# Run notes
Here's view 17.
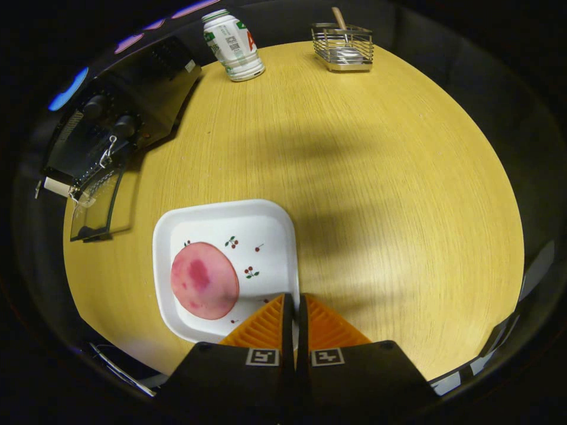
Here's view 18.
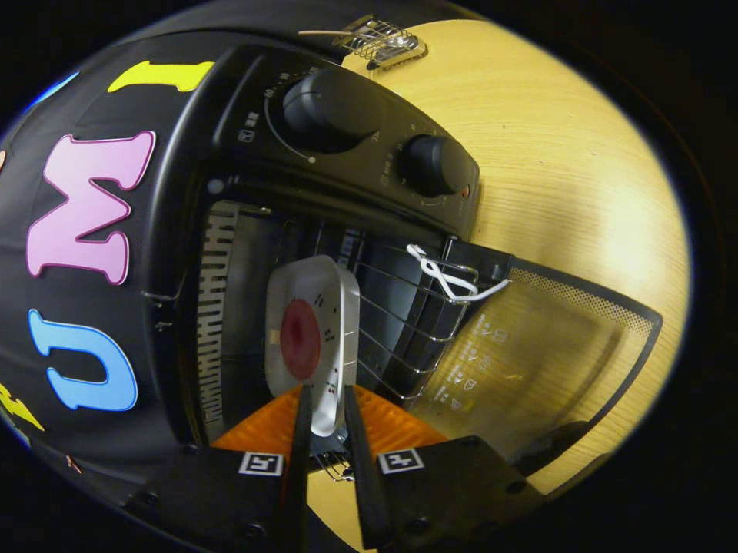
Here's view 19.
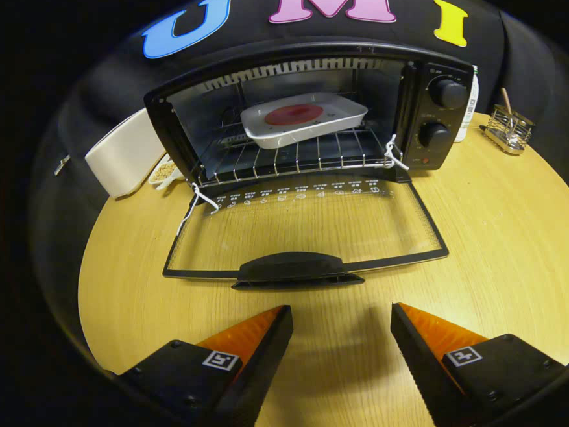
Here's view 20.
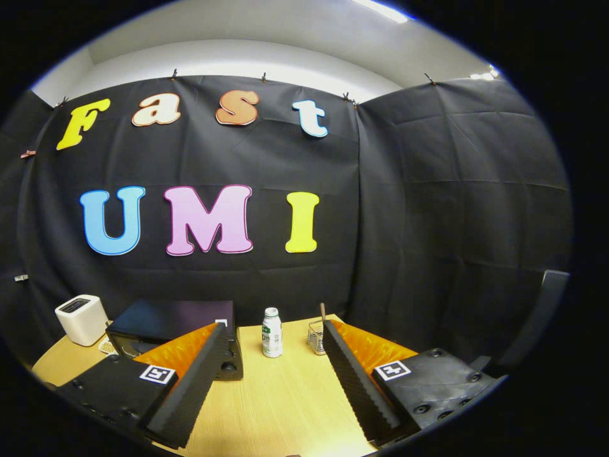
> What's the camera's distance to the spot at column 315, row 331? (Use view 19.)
About 16.0 centimetres.
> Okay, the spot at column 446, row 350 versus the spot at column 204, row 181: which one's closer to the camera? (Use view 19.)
The spot at column 446, row 350.
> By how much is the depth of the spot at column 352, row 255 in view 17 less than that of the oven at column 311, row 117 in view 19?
7.9 centimetres.
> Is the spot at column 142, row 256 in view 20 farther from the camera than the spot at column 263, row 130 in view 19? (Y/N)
Y.
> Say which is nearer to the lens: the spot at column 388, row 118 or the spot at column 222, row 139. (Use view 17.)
The spot at column 388, row 118.
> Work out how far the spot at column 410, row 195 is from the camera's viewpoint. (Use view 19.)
About 23.0 centimetres.
